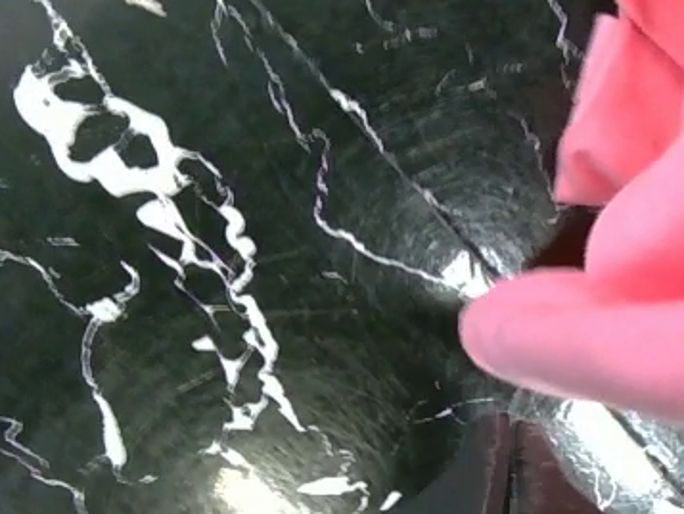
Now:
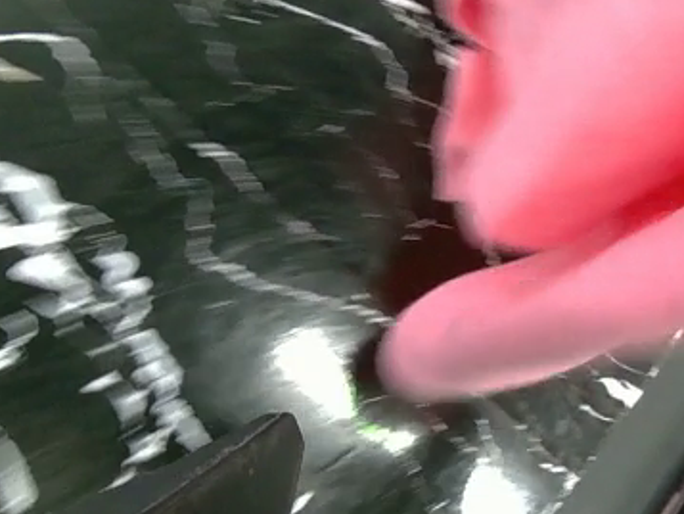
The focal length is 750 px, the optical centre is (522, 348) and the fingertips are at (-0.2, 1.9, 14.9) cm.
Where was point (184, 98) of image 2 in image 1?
[313, 40]
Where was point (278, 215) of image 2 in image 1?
[400, 182]
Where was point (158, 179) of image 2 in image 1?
[274, 130]
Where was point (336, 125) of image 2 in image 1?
[480, 81]
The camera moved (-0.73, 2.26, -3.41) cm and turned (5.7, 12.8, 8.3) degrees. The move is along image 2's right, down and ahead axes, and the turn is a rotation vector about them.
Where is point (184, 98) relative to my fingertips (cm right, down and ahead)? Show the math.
In image 1: (313, 40)
Lens distortion: small
With the camera's turn undone = (313, 40) rotated by (-5.7, -12.8, -8.3) degrees = (87, 146)
Parallax in x = 87 - 184 = -97 px
Pixels from centre = 87 - 522 = -435 px
Depth = (focal length × move right - pixels from centre × move ahead) / parallax = (750 × (-0.73) - (-435) × (-3.41)) / (-97) = (-547.5 - 1483.35) / (-97) = -2030.85 / (-97) = 20.9 cm
Right of the camera = (x - centre x) × depth / focal length = (184 - 522) × 20.9 / 750 = -9.4 cm
Down from the camera = (y - centre y) × depth / focal length = (98 - 348) × 20.9 / 750 = -7.0 cm
From the fingertips = (right, down, depth) - fingertips = (-9.4, -7.0, 20.9) - (-0.2, 1.9, 14.9) = (-9.2, -8.9, 6.0) cm
If I closed now, would that point be between the fingertips? no
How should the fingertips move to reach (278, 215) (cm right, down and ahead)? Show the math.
In image 1: (400, 182)
Lens distortion: small
With the camera's turn undone = (400, 182) rotated by (-5.7, -12.8, -8.3) degrees = (203, 283)
Parallax in x = 203 - 278 = -75 px
Pixels from centre = 203 - 522 = -319 px
Depth = (focal length × move right - pixels from centre × move ahead) / parallax = (750 × (-0.73) - (-319) × (-3.41)) / (-75) = (-547.5 - 1087.79) / (-75) = -1635.29 / (-75) = 21.8 cm
Right of the camera = (x - centre x) × depth / focal length = (278 - 522) × 21.8 / 750 = -7.1 cm
Down from the camera = (y - centre y) × depth / focal length = (215 - 348) × 21.8 / 750 = -3.9 cm
From the fingertips = (right, down, depth) - fingertips = (-7.1, -3.9, 21.8) - (-0.2, 1.9, 14.9) = (-6.9, -5.8, 6.9) cm
If I closed now, would that point be between the fingertips? no
